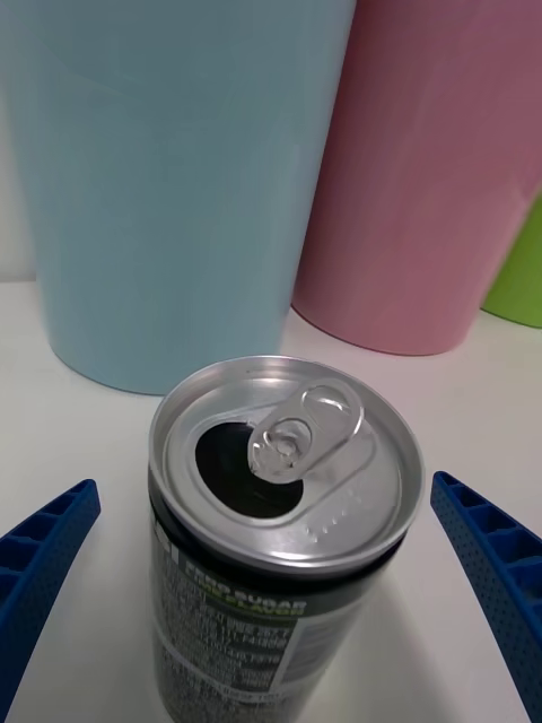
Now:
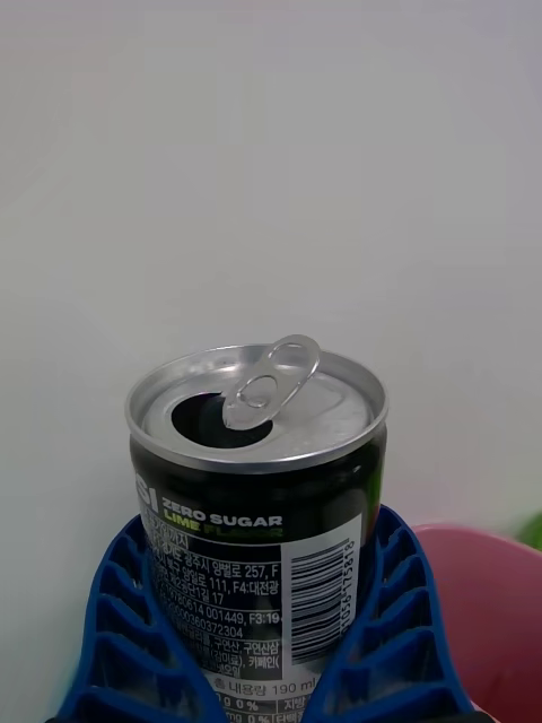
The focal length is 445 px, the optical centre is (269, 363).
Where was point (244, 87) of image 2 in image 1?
out of view
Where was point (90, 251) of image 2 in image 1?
out of view
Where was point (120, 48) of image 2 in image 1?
out of view
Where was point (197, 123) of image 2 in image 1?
out of view
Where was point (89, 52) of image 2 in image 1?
out of view
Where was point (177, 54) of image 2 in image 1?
out of view
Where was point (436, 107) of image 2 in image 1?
out of view
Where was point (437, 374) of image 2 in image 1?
out of view
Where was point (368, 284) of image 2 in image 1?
out of view
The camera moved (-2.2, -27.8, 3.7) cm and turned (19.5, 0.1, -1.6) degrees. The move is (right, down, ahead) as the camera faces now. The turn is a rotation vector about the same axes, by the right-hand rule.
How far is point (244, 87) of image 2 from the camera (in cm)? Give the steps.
In image 1: out of view, so can't triangulate
Depth ≈ 18.4 cm
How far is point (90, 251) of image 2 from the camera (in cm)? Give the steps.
In image 1: out of view, so can't triangulate
Depth ≈ 18.2 cm
